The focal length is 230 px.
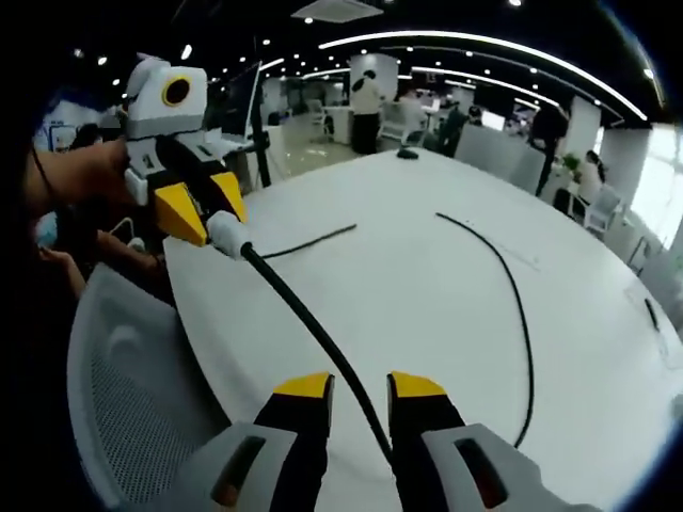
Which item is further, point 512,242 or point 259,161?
point 259,161

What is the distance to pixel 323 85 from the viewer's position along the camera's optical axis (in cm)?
436.9

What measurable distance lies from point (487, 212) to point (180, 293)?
0.76m

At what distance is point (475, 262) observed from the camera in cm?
39.2

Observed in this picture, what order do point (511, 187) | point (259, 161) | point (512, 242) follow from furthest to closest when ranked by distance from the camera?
point (511, 187) → point (259, 161) → point (512, 242)

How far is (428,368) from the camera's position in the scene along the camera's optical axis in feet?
0.81

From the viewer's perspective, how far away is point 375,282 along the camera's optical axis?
351 mm

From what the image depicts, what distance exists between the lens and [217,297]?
1.034ft

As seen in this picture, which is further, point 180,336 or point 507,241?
point 507,241

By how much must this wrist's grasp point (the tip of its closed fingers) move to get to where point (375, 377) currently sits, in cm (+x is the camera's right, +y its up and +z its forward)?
(2.3, -6.8, 11.4)

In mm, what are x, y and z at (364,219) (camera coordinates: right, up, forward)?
(27, 101, 485)

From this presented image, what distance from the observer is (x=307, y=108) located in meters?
4.61

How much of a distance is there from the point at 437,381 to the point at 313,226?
0.37 metres

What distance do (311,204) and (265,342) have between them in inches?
14.53

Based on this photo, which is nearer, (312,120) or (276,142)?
(276,142)

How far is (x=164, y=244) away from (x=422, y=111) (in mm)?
3090

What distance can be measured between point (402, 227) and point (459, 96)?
173.24 inches

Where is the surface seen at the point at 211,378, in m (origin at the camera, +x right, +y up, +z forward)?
(-0.176, -0.141, 0.218)

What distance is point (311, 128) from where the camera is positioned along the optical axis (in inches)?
172.82

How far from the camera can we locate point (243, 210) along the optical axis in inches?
5.30

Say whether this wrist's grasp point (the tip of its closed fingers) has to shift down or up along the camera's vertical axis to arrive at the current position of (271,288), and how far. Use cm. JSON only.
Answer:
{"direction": "up", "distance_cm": 2.6}

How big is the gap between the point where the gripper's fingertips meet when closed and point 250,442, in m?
0.09

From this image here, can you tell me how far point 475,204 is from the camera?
1.916 ft

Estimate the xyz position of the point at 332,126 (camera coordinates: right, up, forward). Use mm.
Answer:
(-389, 2793, 3906)

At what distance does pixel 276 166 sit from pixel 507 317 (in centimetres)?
215.3

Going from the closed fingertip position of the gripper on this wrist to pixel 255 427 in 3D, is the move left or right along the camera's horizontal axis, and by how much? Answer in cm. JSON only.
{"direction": "left", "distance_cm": 3.3}

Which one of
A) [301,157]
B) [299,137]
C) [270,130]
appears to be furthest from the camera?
[299,137]
